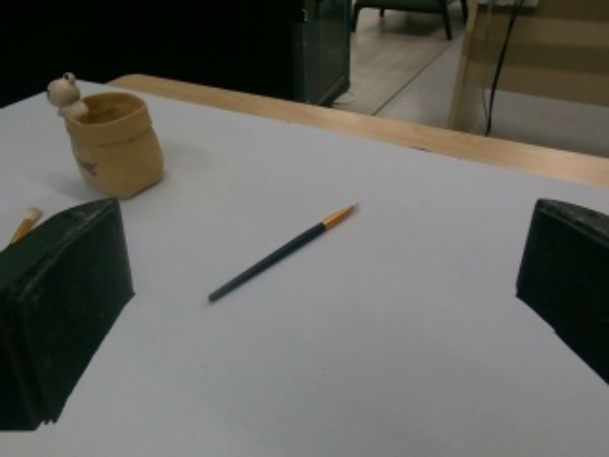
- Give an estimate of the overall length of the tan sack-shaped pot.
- About 4.1 in.
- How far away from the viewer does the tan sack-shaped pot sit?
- About 13.7 in.
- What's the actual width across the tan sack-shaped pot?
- About 2.9 in.
